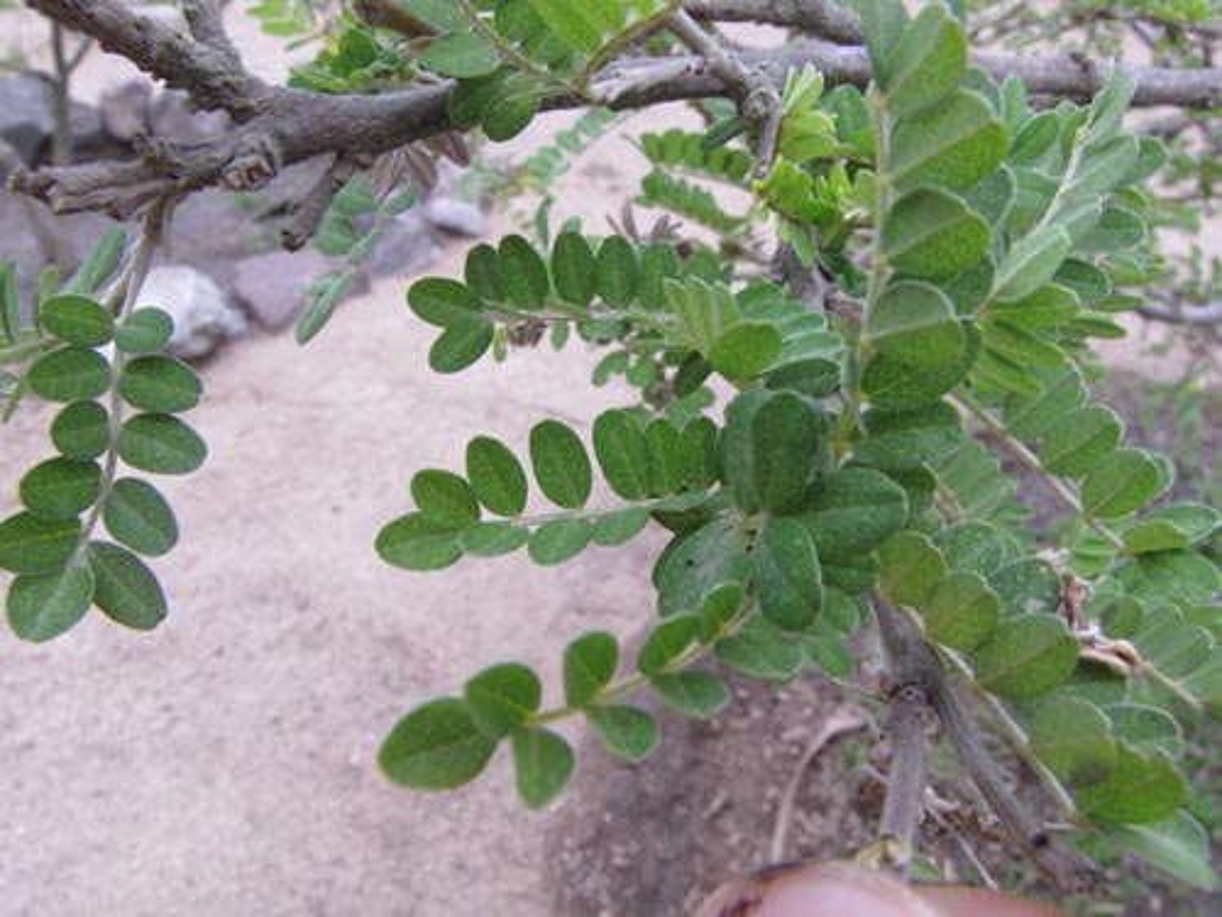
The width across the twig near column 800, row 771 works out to 5 millimeters.
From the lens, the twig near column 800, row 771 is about 624 millimeters away.
